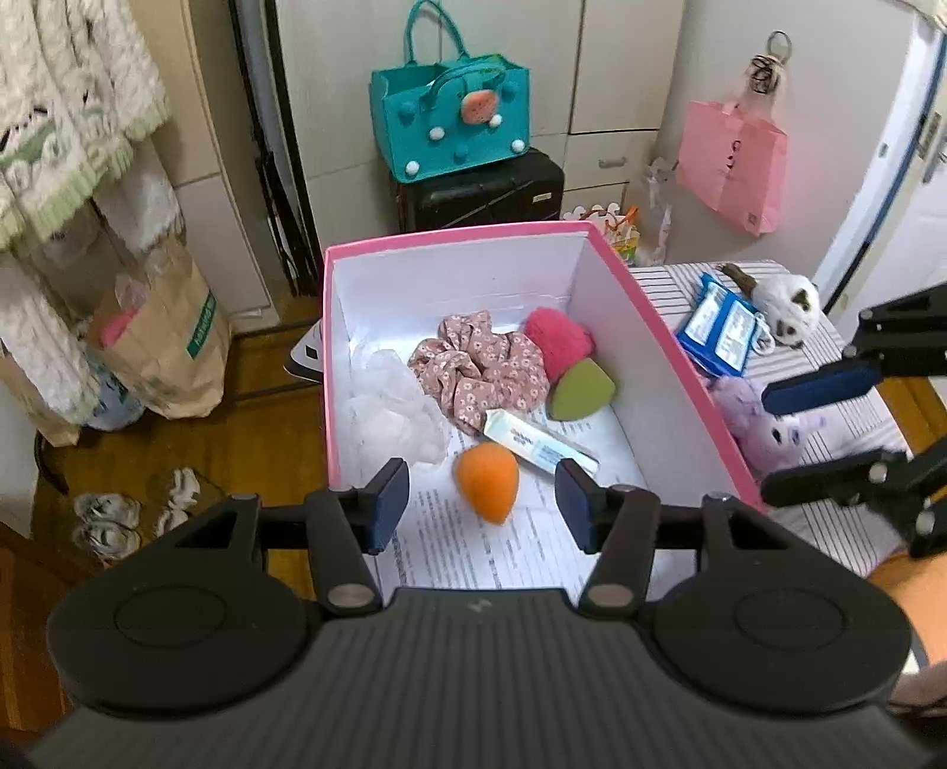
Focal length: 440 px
Input: Which one is deeper in the image, the black case or the orange sponge at (488,468)?
Output: the black case
Input: Quick one: is the orange sponge at (488,468) under 6.5cm wide? Write 1 for yes and 0 for no.
Output: 1
Input: Do you think the blue packet or the teal handbag is closer to the camera?
Output: the blue packet
Input: How far would I have to move to get from the blue packet at (721,332) to the orange sponge at (488,468) in a straight line?
Output: 27.3cm
